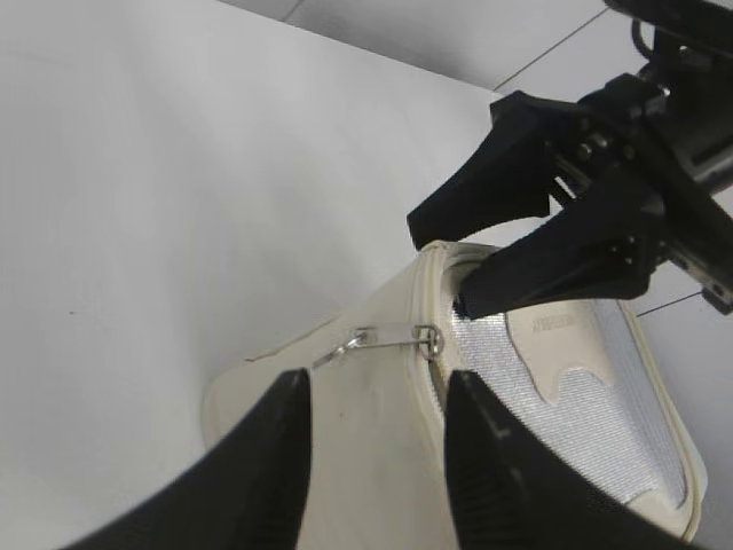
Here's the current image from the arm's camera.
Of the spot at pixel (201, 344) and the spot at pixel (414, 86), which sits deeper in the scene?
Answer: spot at pixel (414, 86)
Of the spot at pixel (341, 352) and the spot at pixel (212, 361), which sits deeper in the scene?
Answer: spot at pixel (212, 361)
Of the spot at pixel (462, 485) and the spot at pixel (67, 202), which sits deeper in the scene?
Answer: spot at pixel (67, 202)
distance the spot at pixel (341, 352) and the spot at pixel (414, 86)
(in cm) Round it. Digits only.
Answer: 46
